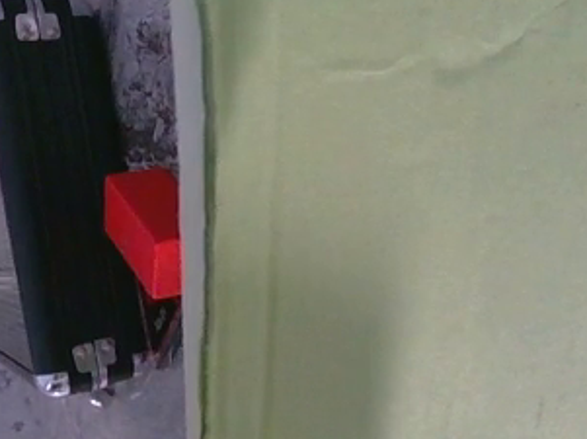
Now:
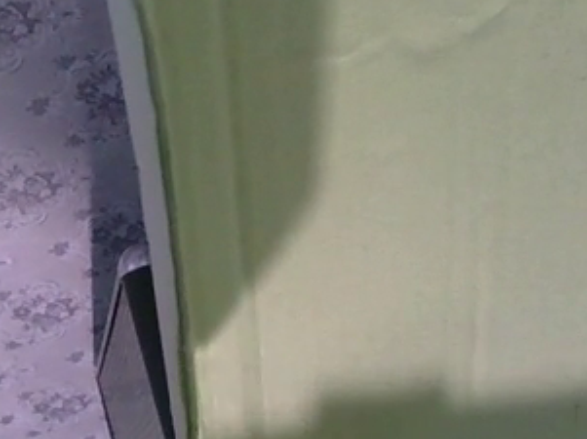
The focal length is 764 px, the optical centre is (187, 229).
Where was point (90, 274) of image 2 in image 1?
out of view
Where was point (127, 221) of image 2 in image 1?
out of view
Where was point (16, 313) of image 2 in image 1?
out of view
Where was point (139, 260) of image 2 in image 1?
out of view
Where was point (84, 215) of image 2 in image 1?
out of view
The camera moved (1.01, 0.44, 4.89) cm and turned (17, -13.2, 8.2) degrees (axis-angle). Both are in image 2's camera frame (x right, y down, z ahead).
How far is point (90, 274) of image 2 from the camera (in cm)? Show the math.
Match in image 1: out of view, so can't triangulate
Estimated depth: about 56.3 cm
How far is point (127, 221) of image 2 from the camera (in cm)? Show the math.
Match in image 1: out of view, so can't triangulate
Estimated depth: about 54.3 cm
